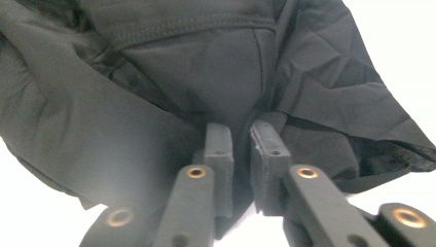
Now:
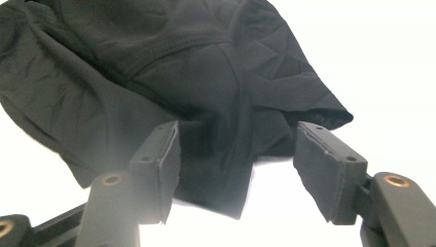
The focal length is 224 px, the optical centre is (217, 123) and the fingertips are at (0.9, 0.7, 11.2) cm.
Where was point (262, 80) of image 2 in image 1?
[319, 88]
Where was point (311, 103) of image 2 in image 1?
[382, 129]
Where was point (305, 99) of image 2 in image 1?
[375, 122]
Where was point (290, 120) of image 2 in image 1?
[356, 149]
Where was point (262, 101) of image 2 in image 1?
[315, 115]
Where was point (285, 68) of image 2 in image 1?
[348, 74]
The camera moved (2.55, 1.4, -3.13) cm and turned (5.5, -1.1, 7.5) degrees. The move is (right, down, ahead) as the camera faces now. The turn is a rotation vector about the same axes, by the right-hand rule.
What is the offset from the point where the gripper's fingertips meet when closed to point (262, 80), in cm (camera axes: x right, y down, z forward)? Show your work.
Same point in image 1: (319, 88)
Lens distortion: small
Without the rotation = (319, 88) rotated by (-5.5, 1.1, -7.5) degrees = (319, 96)
Shift in x = 319 - 262 = 57 px
Pixels from centre = 319 - 217 = 102 px
Depth = (focal length * move right - pixels from centre * move ahead) / shift = (224 * 2.55 - 102 * (-3.13)) / 57 = (571.2 - (-319.26)) / 57 = 890.46 / 57 = 15.6 cm
Right of the camera = (x - centre x) * depth / focal length = (262 - 217) * 15.6 / 224 = 3.1 cm
Down from the camera = (y - centre y) * depth / focal length = (80 - 123) * 15.6 / 224 = -3.0 cm
From the fingertips = (right, down, depth) - fingertips = (3.1, -3.0, 15.6) - (0.9, 0.7, 11.2) = (2.2, -3.7, 4.4) cm
Is that point where the fingertips would close? no
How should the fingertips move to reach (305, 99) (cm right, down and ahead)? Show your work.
Same point in image 1: (375, 122)
Lens distortion: small
Without the rotation = (375, 122) rotated by (-5.5, 1.1, -7.5) degrees = (381, 122)
Shift in x = 381 - 305 = 76 px
Pixels from centre = 381 - 217 = 164 px
Depth = (focal length * move right - pixels from centre * move ahead) / shift = (224 * 2.55 - 164 * (-3.13)) / 76 = (571.2 - (-513.32)) / 76 = 1084.52 / 76 = 14.3 cm
Right of the camera = (x - centre x) * depth / focal length = (305 - 217) * 14.3 / 224 = 5.6 cm
Down from the camera = (y - centre y) * depth / focal length = (99 - 123) * 14.3 / 224 = -1.5 cm
From the fingertips = (right, down, depth) - fingertips = (5.6, -1.5, 14.3) - (0.9, 0.7, 11.2) = (4.7, -2.2, 3.1) cm
Is that point where the fingertips would close? no
